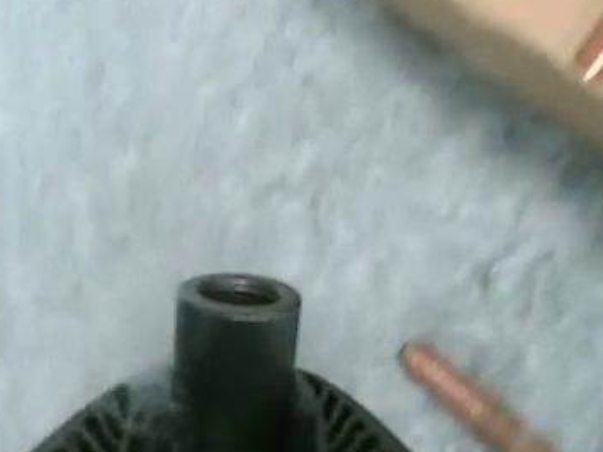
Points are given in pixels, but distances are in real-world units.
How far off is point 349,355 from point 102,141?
145mm

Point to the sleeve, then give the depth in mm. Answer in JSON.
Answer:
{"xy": [235, 339], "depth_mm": 113}

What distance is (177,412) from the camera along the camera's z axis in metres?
0.117

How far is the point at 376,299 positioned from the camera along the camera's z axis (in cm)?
21.5

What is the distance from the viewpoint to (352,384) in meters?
0.211

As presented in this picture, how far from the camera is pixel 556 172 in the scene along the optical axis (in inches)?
7.85

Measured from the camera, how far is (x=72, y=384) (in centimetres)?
26.9

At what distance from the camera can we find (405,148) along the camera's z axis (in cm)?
22.6

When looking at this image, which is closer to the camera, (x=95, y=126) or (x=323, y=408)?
(x=323, y=408)

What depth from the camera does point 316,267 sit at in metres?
0.229

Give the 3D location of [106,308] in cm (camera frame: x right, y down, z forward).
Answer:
(-7.0, 3.0, 27.2)

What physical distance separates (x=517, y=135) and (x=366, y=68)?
0.057 meters

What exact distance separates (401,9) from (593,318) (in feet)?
0.340

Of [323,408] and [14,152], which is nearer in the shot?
[323,408]

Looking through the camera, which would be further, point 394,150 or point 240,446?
point 394,150

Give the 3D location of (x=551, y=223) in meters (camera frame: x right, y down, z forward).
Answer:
(0.063, -0.001, 0.195)

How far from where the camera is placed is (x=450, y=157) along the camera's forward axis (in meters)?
0.217
